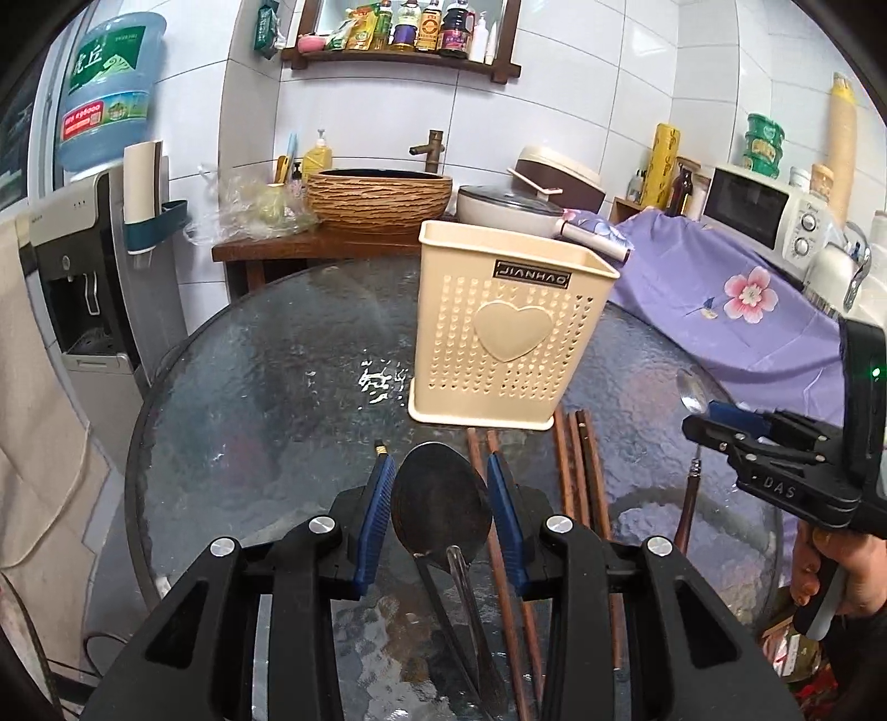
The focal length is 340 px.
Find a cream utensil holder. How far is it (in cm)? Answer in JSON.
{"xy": [509, 306], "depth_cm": 22.7}
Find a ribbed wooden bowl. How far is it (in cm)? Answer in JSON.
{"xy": [361, 201], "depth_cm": 67.6}
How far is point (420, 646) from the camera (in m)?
0.147
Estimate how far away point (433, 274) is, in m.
0.214
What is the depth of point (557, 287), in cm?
21.9
